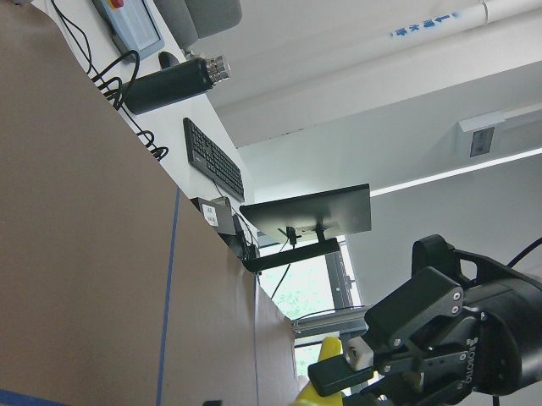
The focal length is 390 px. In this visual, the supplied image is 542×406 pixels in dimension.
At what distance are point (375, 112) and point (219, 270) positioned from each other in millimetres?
1750

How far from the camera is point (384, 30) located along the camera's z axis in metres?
2.413

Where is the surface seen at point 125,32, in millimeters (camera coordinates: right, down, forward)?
(-314, -372, 848)

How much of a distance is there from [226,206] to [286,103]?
148.5 centimetres

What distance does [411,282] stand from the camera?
0.255 meters

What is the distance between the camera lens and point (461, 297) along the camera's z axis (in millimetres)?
246

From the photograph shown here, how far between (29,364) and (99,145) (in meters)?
0.283

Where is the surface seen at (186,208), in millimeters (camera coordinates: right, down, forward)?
(-159, 7, 740)

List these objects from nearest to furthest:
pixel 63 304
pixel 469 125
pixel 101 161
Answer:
pixel 63 304 < pixel 101 161 < pixel 469 125

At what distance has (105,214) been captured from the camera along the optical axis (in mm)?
497

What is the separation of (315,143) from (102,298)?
81.96 inches

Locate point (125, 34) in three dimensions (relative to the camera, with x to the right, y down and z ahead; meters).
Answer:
(-0.314, -0.368, 0.847)

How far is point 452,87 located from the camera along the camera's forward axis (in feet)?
7.149

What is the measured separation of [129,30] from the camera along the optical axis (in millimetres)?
864

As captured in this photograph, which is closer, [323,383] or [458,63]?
[323,383]

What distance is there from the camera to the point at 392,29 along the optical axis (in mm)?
2390

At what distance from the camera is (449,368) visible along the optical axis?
0.259 meters

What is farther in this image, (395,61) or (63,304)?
(395,61)

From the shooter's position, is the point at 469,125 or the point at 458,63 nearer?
the point at 458,63

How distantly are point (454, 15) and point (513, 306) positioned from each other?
242.1 centimetres

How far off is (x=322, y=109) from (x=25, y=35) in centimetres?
202.9

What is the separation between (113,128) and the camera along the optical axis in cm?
56.5

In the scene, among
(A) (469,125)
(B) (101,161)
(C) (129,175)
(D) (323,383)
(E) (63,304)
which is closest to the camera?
(D) (323,383)
